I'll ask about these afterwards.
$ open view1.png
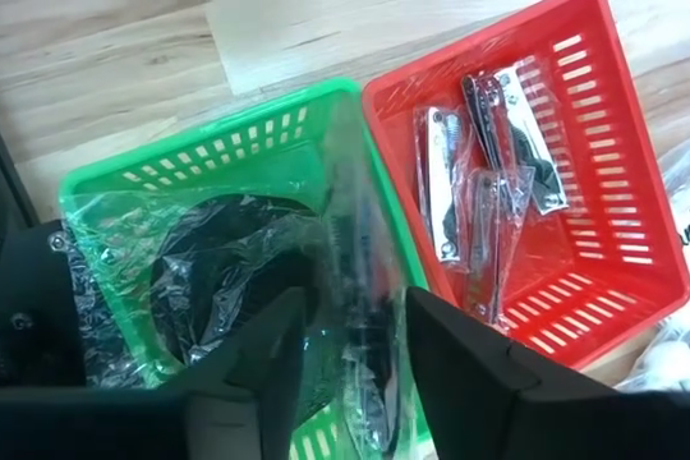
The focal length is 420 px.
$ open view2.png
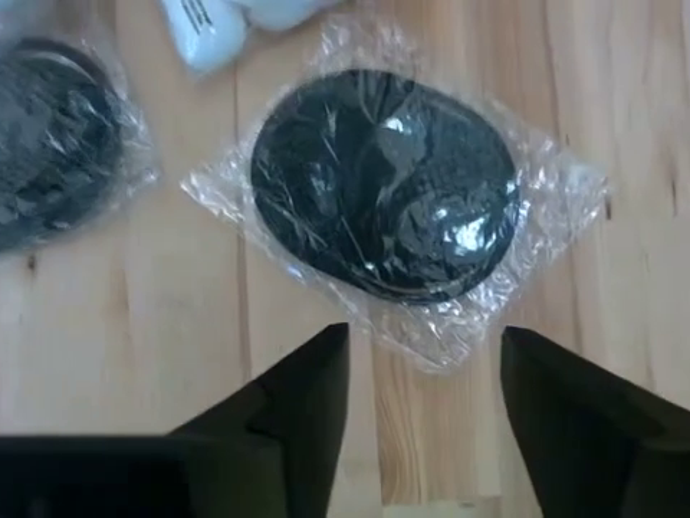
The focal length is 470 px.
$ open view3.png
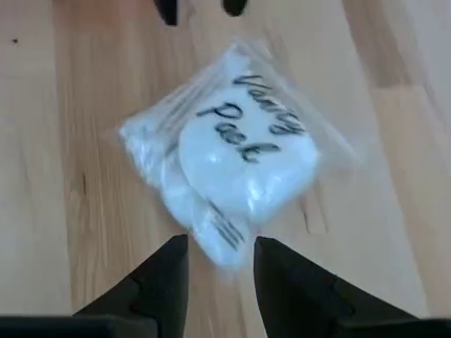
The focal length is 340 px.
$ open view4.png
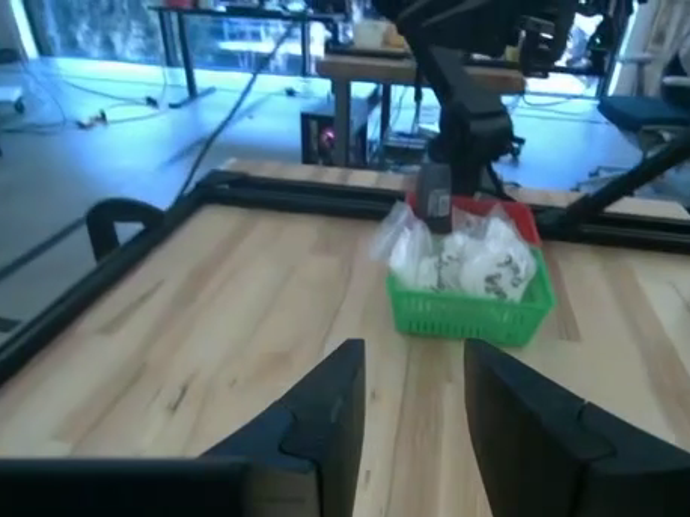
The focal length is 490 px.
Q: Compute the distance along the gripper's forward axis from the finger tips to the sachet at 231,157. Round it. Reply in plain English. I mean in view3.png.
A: Approx. 2 inches.
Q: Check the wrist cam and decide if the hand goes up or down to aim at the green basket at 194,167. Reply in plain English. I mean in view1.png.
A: It has to go up to point at the green basket at 194,167.
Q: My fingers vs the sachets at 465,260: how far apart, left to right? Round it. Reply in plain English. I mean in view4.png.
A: For the sachets at 465,260: 3 inches to the right.
